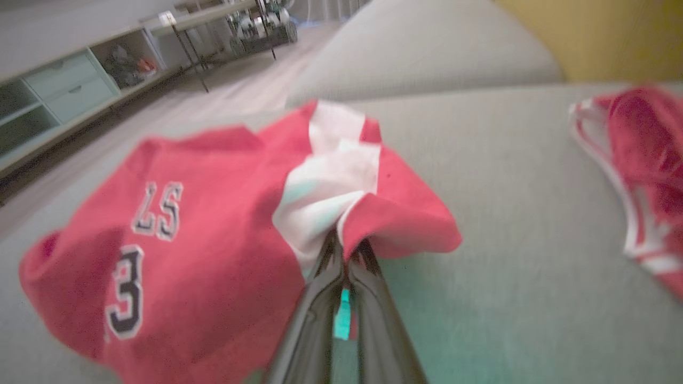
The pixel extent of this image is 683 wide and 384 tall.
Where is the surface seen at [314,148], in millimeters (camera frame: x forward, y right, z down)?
(164, -17, -41)

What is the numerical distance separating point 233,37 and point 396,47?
2.709m

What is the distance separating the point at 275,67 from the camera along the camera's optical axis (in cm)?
208.5

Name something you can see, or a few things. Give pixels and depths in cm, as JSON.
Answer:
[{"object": "garment", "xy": [176, 235], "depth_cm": 11.2}]

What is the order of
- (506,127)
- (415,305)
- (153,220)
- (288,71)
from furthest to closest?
(288,71)
(506,127)
(415,305)
(153,220)

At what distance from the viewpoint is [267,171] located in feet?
0.430

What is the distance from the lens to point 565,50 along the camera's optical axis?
472 millimetres

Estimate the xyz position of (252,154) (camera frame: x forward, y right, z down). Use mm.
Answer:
(146, -50, -33)

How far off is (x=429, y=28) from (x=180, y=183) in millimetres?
692

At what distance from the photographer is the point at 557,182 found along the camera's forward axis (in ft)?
0.584

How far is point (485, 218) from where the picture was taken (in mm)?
169

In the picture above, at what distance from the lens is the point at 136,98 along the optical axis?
229.4cm

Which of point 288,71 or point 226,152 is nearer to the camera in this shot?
point 226,152

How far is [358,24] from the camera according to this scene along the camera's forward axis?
2.695 feet

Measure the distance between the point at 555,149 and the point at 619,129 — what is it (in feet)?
0.146

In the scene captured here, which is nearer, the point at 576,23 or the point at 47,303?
the point at 47,303

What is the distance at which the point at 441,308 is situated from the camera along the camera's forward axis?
0.139m

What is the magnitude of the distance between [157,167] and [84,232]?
0.159 ft
